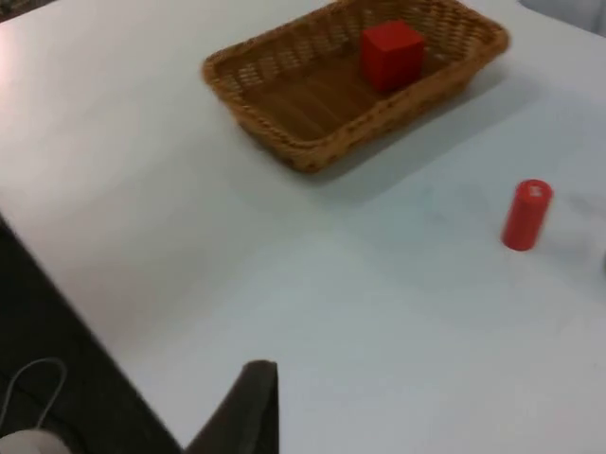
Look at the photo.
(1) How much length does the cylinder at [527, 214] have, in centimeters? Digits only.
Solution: 6.6
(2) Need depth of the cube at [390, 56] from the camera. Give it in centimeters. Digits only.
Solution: 60.3
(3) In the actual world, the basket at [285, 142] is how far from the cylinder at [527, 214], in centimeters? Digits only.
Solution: 21.5
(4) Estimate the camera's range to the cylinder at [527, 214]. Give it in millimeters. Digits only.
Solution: 462
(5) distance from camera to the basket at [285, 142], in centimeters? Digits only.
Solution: 52.4
